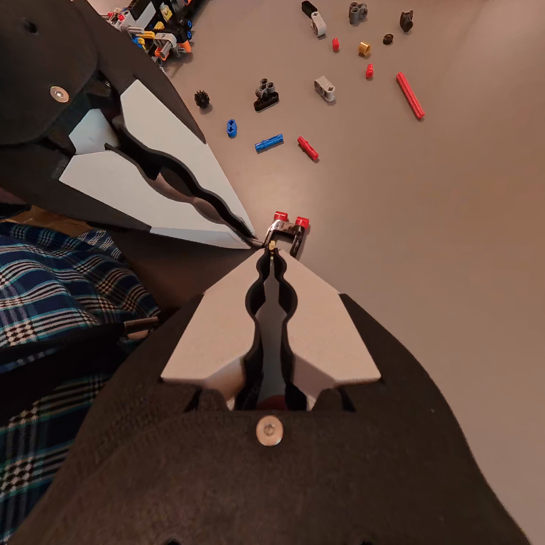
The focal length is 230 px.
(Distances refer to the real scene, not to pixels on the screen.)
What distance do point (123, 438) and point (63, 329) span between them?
6.9 centimetres

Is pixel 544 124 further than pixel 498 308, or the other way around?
pixel 544 124

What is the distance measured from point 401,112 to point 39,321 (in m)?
0.258

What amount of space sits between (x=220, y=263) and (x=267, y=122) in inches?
5.20

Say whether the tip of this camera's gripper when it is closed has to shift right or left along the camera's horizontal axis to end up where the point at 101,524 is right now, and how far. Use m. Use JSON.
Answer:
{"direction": "left", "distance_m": 0.029}

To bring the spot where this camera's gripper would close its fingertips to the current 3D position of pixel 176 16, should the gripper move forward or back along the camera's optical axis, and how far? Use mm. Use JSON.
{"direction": "forward", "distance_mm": 104}

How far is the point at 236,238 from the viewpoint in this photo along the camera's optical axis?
0.152 metres

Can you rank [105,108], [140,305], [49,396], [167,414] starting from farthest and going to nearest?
[140,305] → [105,108] → [49,396] → [167,414]

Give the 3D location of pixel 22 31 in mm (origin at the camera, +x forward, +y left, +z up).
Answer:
(90, 98, 95)

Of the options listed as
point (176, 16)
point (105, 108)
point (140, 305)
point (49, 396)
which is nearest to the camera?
point (49, 396)

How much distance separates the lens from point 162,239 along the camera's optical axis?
0.604ft

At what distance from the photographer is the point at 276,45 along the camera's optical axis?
0.224 m

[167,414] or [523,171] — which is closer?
[167,414]

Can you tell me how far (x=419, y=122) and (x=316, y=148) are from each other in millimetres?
79

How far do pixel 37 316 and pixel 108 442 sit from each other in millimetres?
75

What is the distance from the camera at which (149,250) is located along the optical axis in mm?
183

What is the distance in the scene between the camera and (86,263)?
151 millimetres

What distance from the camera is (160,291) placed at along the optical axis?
17.2cm

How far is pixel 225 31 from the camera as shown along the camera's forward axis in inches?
9.56

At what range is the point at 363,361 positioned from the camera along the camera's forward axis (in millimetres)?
68

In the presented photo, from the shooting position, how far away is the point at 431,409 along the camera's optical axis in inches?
2.26

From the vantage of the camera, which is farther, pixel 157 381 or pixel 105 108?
pixel 105 108

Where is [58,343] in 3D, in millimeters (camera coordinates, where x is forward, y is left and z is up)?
(87, 82, -27)

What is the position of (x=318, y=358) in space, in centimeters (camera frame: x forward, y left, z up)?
(6.9, -1.4, -2.6)

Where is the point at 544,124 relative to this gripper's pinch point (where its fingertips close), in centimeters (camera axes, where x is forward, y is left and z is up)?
(0.4, -18.6, 8.7)

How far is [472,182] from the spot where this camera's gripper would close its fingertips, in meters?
0.142

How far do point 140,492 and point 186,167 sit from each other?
135mm
